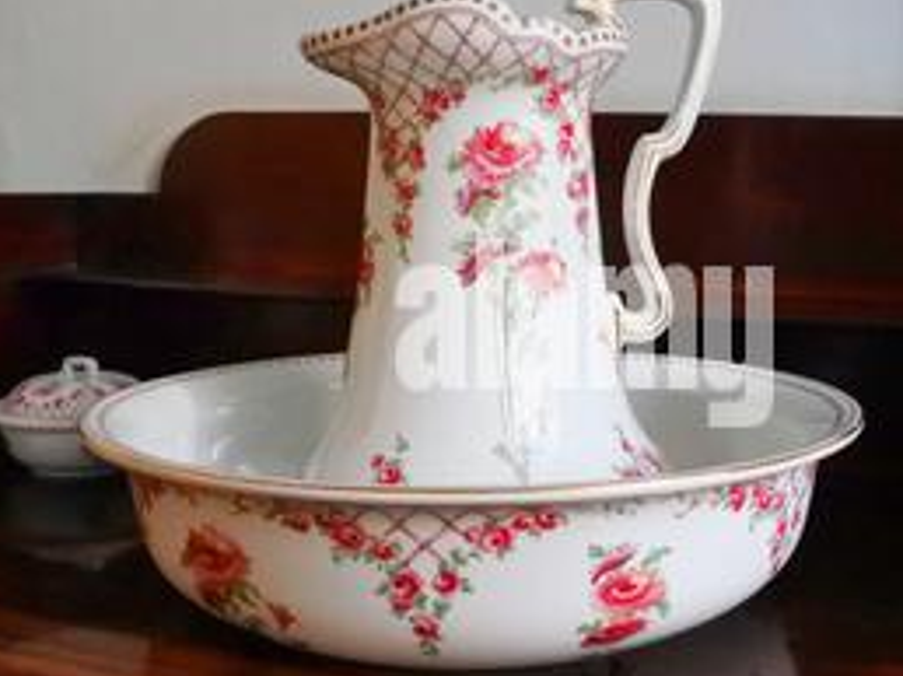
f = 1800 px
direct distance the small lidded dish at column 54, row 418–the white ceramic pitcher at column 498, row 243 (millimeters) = 446
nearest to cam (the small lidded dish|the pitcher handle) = pitcher handle
